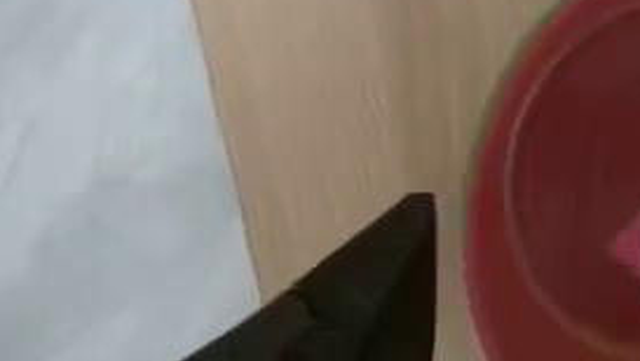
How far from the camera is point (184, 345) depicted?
0.255m

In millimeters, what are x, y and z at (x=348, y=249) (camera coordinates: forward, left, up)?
(87, -4, -8)

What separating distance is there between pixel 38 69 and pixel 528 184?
14.9cm

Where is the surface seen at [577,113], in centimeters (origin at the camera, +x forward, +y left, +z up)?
(16.5, -5.8, 1.5)

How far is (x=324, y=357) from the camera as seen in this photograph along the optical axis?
0.065m

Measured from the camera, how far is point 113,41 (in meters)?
0.234

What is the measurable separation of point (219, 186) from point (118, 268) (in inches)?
1.56

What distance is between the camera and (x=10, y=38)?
0.775 feet

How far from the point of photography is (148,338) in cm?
25.5

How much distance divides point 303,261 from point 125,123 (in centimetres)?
7.9

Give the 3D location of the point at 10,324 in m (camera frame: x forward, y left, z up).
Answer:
(0.257, 0.090, -0.042)

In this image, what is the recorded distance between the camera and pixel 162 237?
24.7cm

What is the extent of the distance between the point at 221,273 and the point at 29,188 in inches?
2.40

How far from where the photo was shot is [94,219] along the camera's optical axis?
247 mm

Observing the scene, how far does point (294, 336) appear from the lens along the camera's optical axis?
6.8cm

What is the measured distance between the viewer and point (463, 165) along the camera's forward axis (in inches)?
7.38

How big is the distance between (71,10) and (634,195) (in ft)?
0.544

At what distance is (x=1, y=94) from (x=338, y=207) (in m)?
0.113
